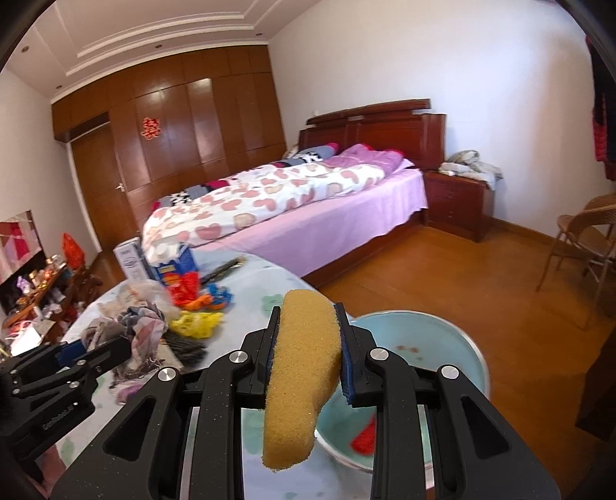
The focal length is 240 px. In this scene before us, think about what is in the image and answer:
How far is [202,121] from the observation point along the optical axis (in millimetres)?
2874

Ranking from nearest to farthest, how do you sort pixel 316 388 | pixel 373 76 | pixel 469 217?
pixel 316 388 → pixel 469 217 → pixel 373 76

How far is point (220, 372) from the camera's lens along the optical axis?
6.9 cm

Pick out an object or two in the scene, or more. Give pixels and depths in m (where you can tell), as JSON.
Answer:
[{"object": "cluttered shelf", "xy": [35, 292]}, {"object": "yellow-brown sponge", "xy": [300, 369], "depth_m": 0.077}]

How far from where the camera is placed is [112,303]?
0.964 feet

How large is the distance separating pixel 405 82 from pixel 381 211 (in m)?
1.41

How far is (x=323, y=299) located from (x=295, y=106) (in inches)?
149.49

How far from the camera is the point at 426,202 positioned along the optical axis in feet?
5.68

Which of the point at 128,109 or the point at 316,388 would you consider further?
the point at 128,109

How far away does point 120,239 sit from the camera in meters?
2.98

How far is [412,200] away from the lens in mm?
1653

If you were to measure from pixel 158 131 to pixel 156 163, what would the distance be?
47.2 cm

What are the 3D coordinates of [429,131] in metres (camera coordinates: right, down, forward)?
(1.010, -0.982, 1.555)

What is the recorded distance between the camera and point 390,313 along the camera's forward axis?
308mm

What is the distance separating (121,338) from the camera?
0.408 ft

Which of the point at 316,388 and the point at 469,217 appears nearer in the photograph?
the point at 316,388

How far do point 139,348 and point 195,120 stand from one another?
3648 millimetres

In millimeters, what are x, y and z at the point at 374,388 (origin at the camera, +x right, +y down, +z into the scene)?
(22, 44, 65)
